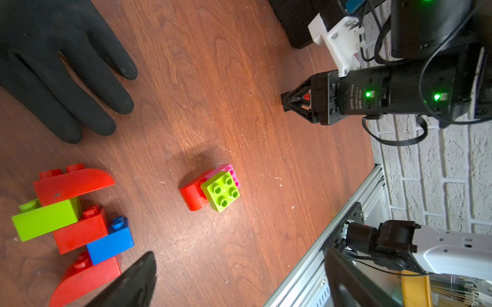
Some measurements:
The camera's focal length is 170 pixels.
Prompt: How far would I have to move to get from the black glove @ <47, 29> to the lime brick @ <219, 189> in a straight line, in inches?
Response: 7.5 in

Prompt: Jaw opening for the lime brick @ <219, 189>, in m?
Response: 0.034 m

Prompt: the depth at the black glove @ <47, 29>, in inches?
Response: 5.5 in

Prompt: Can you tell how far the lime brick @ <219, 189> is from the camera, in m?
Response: 0.187 m

